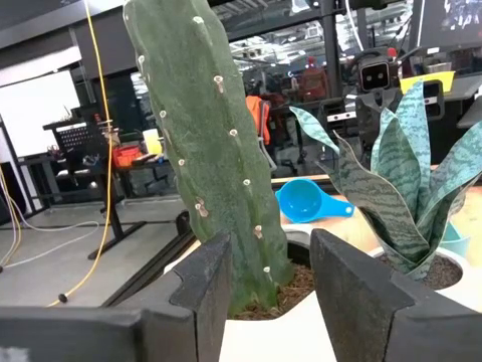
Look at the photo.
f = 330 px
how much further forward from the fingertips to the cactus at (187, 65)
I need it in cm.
9.5 cm

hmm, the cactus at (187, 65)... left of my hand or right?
left

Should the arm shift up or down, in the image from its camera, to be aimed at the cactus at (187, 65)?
up

